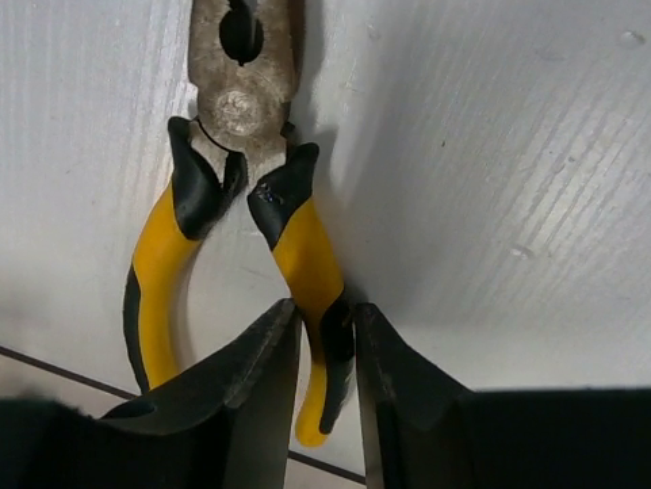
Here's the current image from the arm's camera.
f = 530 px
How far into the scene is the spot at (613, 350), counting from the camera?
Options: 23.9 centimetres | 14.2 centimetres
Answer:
14.2 centimetres
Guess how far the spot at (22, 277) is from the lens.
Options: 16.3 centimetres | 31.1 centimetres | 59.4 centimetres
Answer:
16.3 centimetres
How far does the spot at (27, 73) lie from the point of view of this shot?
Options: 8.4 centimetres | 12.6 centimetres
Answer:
12.6 centimetres
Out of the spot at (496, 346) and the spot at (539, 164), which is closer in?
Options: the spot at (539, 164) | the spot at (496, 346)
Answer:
the spot at (539, 164)
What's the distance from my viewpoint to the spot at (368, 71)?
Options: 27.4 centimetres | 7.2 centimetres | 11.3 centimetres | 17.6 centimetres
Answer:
11.3 centimetres
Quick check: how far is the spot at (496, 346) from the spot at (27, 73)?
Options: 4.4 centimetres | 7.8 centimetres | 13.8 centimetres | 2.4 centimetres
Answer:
13.8 centimetres
